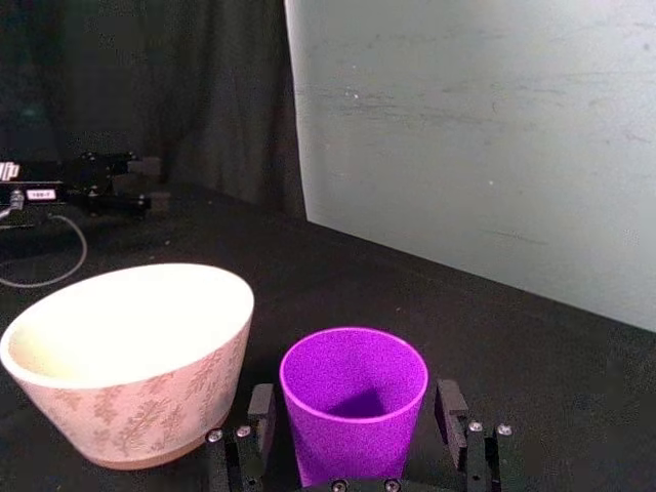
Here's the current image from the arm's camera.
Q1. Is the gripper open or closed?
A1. The gripper is open.

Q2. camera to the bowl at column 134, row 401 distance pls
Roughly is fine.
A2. 181 millimetres

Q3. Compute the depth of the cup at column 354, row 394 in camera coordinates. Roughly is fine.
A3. 220 millimetres

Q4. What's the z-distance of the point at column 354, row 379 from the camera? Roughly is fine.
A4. 218 millimetres

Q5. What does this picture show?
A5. A robot gripper's fingers are on either side of a purple cup, next to a white bowl with a leafy pattern on a black surface, with another robot arm in the background.

